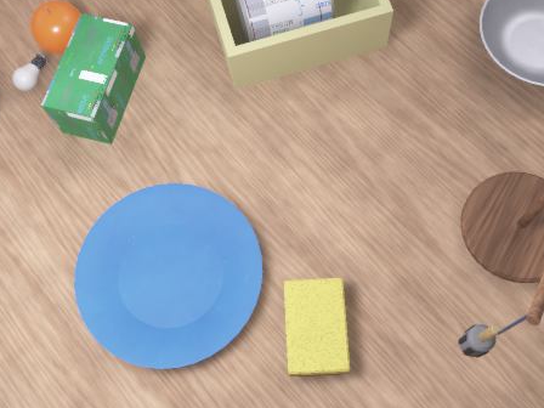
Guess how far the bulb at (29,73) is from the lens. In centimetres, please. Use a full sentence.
From the look of it, the bulb at (29,73) is 82.9cm from the camera.
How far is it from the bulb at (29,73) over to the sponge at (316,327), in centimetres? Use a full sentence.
Taking depth into account, the bulb at (29,73) and the sponge at (316,327) are 47.2cm apart.
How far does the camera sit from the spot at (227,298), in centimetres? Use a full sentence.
From the lens, the spot at (227,298) is about 73.8cm away.
